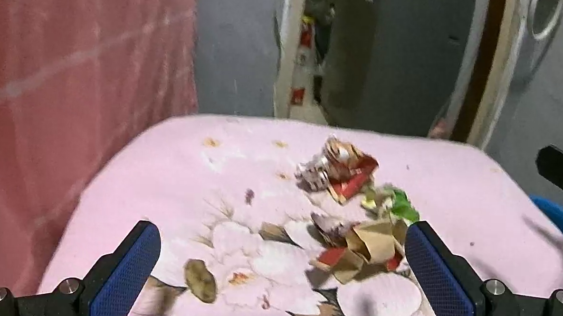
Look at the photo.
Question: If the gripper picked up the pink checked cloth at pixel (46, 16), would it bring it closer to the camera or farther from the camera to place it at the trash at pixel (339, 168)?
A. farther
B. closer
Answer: A

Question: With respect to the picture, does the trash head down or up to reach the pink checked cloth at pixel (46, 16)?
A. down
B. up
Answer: B

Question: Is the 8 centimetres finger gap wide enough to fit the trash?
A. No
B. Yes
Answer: B

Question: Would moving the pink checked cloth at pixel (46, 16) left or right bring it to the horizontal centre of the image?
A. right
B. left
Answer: A

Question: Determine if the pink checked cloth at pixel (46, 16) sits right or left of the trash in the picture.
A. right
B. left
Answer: B

